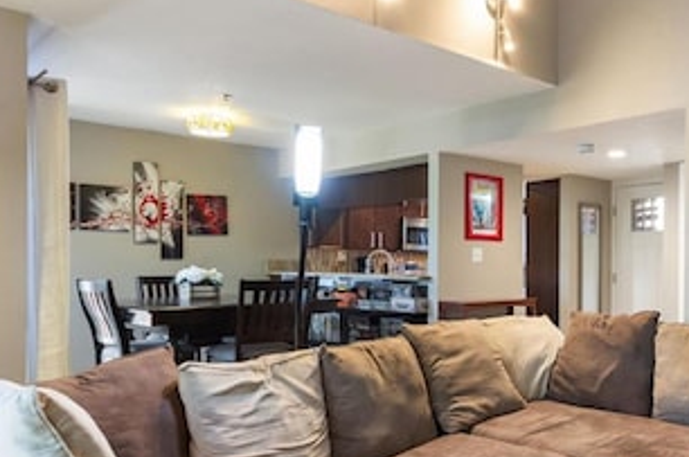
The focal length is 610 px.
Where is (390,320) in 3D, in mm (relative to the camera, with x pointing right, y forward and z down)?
(476, 5743, 869)

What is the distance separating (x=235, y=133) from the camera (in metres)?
6.76

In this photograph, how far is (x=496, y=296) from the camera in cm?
572

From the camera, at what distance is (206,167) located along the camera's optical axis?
7179mm

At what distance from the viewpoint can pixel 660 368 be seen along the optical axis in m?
2.60

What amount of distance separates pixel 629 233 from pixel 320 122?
3.77m

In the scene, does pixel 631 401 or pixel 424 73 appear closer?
pixel 631 401

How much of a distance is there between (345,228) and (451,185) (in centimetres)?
223

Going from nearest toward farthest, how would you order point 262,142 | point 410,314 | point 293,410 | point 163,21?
point 293,410
point 163,21
point 410,314
point 262,142

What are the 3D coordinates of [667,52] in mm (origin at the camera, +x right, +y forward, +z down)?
(1997, 3482, -1090)

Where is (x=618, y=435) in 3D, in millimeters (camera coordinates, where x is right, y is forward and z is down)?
(1131, 2330, 858)

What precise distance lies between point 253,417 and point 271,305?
2249 mm

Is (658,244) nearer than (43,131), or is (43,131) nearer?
(43,131)

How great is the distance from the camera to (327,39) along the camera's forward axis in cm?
355

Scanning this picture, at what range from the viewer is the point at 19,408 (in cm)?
149

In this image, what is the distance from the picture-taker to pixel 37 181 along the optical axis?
3.88 meters

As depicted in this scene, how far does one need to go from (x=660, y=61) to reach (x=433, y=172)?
2.21m

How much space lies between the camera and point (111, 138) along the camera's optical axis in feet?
21.8

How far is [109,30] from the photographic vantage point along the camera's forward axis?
3662 mm

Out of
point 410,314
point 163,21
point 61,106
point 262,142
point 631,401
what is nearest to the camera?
point 631,401

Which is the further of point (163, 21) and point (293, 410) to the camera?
point (163, 21)

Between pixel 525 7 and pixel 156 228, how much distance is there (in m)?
4.43

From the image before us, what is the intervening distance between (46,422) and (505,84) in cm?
362
